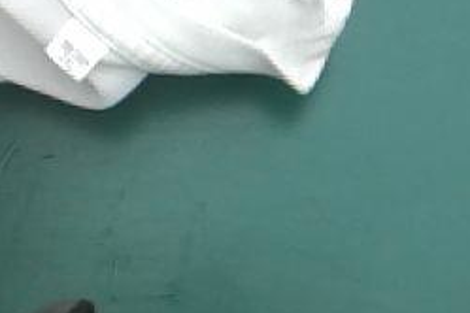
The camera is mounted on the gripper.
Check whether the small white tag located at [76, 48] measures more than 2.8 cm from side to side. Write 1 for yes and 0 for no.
0
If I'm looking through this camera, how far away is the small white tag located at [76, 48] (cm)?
31.3 cm
